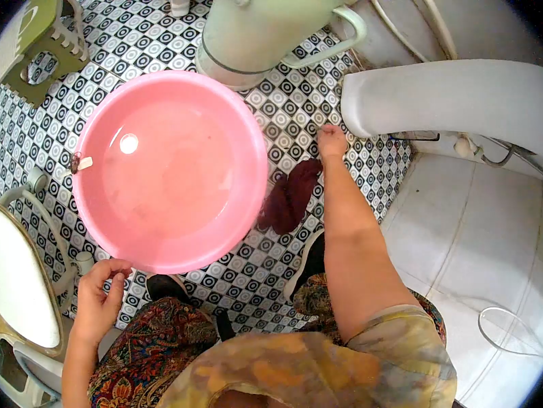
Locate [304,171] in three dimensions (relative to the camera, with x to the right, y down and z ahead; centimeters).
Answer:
(8.1, -7.9, 49.8)

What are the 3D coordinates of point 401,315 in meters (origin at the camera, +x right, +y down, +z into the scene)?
(0.121, 0.101, 0.144)

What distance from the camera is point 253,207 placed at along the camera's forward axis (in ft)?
1.218

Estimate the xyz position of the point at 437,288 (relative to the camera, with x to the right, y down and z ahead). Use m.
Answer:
(0.457, 0.223, 0.401)

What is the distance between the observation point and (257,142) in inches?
13.62

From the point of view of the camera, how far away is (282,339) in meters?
0.209

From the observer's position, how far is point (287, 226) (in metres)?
0.512

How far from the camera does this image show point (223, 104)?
1.134 ft

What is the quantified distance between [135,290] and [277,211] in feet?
1.311

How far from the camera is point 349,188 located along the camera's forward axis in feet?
1.092

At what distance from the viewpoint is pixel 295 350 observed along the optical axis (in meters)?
0.189

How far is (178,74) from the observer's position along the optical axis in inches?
10.57

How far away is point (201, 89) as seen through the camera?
0.308 metres
